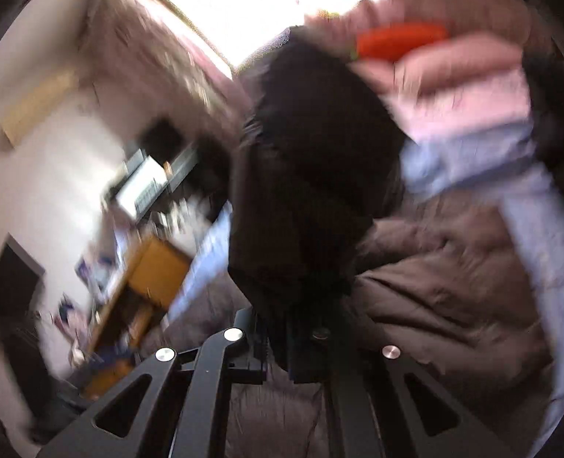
Question: I need the actual distance from the spot at pixel (323, 244) to the spot at pixel (316, 322), not the on-screen one. Give it in cm. Digits only.
Answer: 3.0

Question: Report the depth value at the spot at pixel (144, 160). Give it in cm. Digits only.
Answer: 161.2

Question: Range to the spot at pixel (316, 322)? Give it in cm. Digits only.
Answer: 7.9

Question: What's the depth of the spot at pixel (293, 163) in this frame? Give it in cm. Digits only.
Answer: 7.2

Question: Distance from the spot at pixel (274, 197) to the spot at pixel (293, 163)? Give it in cm. Digits only.
Answer: 1.3

Question: How far away from the viewer does the spot at pixel (274, 197) sit? Give it in cm. Digits only.
Answer: 7.4

Question: i need the depth for the spot at pixel (323, 244)
Give it in cm. Digits only.
Answer: 8.3

Question: Find the distance between the spot at pixel (175, 191) and the camera. Give it in cm. Digits only.
Answer: 151.3

